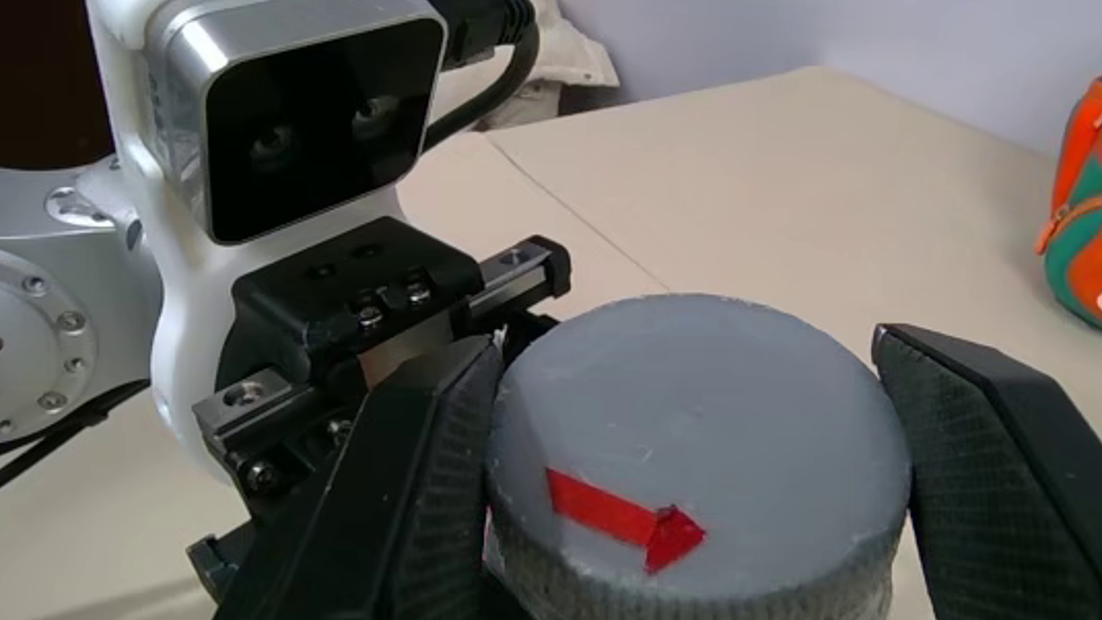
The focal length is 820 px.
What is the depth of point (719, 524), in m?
0.081
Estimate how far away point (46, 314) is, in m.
0.188
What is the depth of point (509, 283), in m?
0.175
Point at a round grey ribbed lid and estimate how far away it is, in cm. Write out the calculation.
Pixel: (715, 408)
Endpoints: (491, 476), (909, 476)
Size in the image = 909 - 491 = 418 px
Physical size ≈ 4.5 cm
Depth = focal length * physical size / size in the image = 820 * 4.5 / 418 = 8.8 cm
